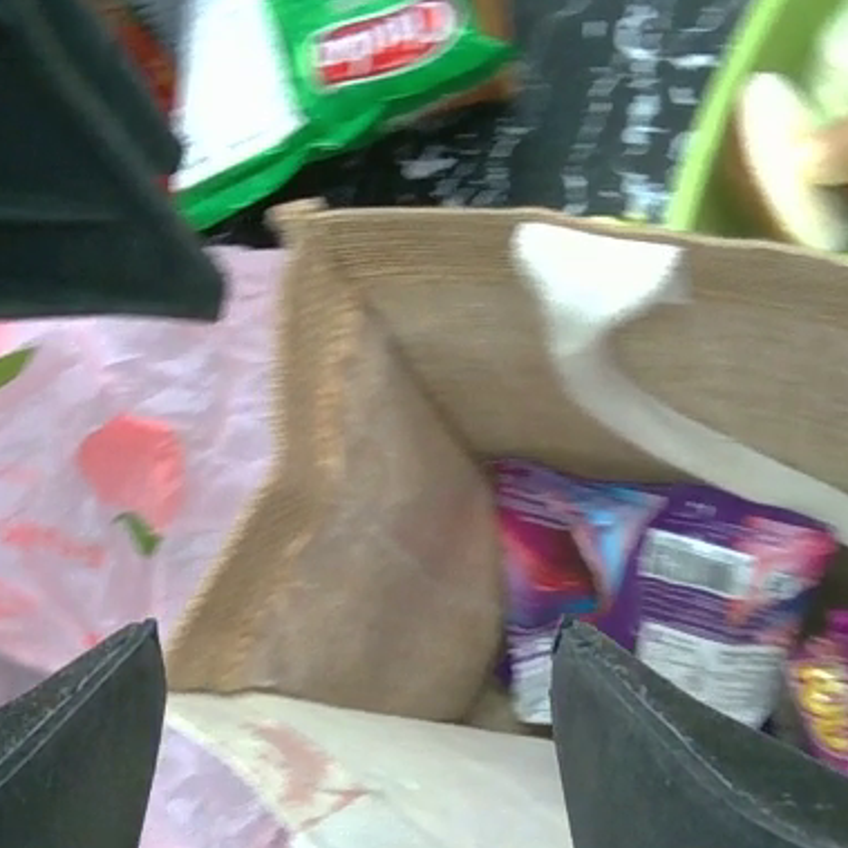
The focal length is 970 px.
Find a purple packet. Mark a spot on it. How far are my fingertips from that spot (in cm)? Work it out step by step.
Where the fingertips would meet: at (354, 640), depth: about 14.9 cm
Purple packet: at (683, 567), depth: about 34.0 cm
Forward = object depth - fingertip depth = 34.0 - 14.9 = 19.1 cm
Right of the fingertips: about 11.3 cm
Down from the fingertips: about -0.1 cm
Straight-line distance = sqrt(forward^2 + right^2 + down^2) = sqrt(19.1^2 + 11.3^2 + (-0.1)^2) = 22.2 cm
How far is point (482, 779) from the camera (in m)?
0.27
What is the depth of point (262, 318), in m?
0.42
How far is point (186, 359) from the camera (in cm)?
42.2
